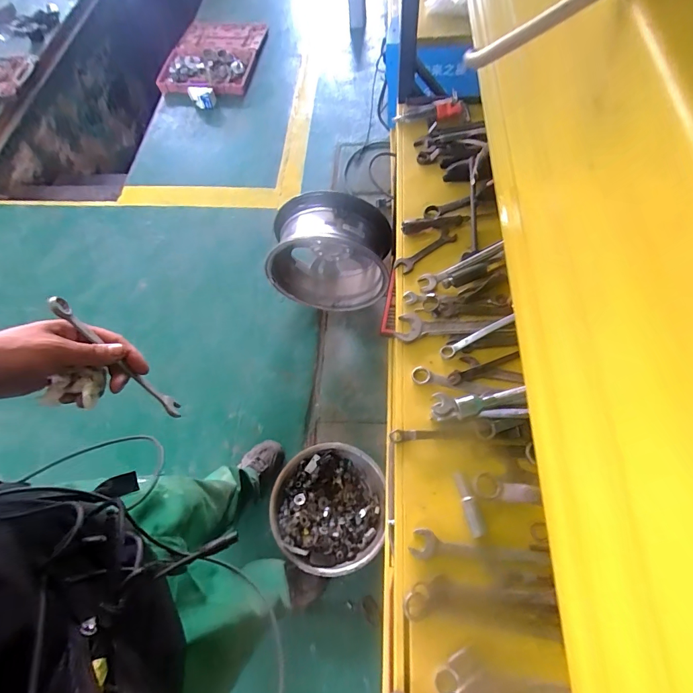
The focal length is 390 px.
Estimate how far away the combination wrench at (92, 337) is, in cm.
42.7
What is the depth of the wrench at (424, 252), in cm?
68.2
